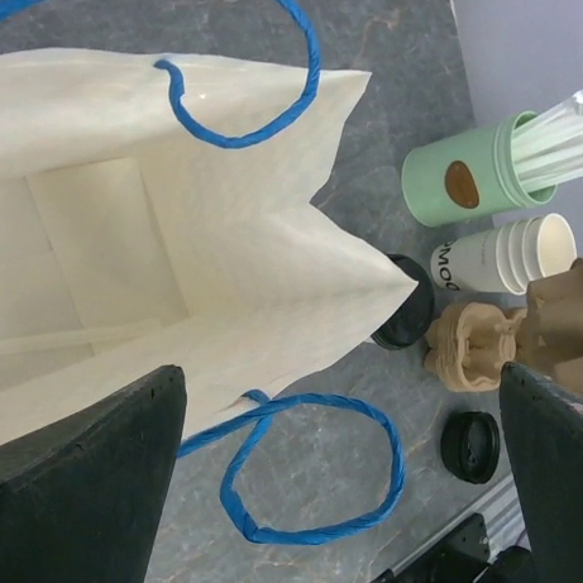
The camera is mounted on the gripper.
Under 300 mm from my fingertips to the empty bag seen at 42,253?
No.
